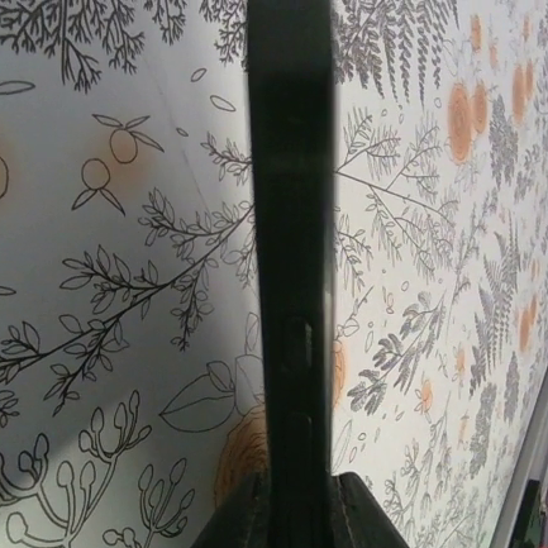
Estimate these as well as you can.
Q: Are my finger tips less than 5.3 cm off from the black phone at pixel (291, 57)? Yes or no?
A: No
